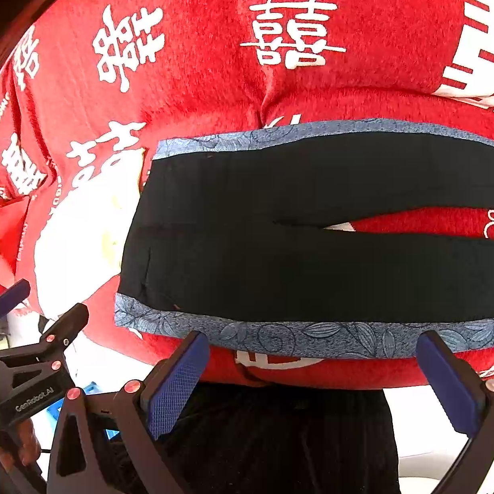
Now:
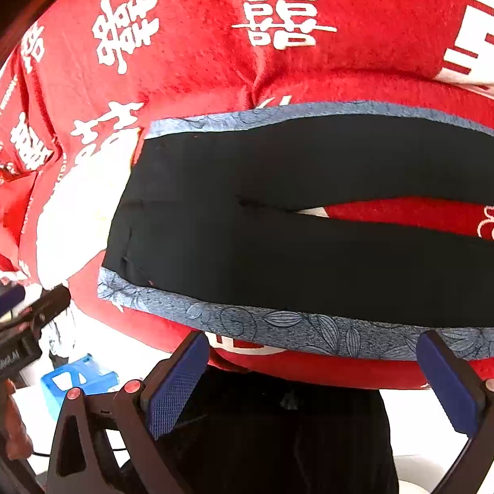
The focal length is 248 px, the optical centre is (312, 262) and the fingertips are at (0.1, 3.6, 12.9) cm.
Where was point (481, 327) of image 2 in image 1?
out of view
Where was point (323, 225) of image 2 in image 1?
[346, 238]
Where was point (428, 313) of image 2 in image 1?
[451, 309]
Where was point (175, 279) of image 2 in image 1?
[204, 301]
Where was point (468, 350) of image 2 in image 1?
[486, 339]
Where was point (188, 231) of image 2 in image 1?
[214, 252]
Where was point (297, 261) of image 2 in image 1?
[329, 274]
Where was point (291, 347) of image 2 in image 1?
[331, 356]
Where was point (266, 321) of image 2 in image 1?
[306, 334]
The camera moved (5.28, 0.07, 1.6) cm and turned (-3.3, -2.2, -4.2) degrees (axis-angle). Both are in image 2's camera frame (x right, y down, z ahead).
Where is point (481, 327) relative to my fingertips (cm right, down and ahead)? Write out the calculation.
Same point in image 1: out of view, so can't triangulate
Depth ~ 26.5 cm
Right of the camera ~ 22.5 cm
Down from the camera ~ 8.7 cm
Offset = (right, down, depth) - fingertips = (22.5, 8.7, 26.5) - (0.1, 3.6, 12.9) = (22.4, 5.1, 13.6) cm
If I closed now, would that point be between the fingertips? no
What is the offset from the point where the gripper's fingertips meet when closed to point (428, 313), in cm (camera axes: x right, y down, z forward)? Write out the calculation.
Same point in image 1: (451, 309)
Lens distortion: too large to triangulate
Depth ~ 27.1 cm
Right of the camera ~ 14.0 cm
Down from the camera ~ 6.2 cm
Offset = (right, down, depth) - fingertips = (14.0, 6.2, 27.1) - (0.1, 3.6, 12.9) = (13.9, 2.6, 14.2) cm
If I closed now, would that point be between the fingertips? no
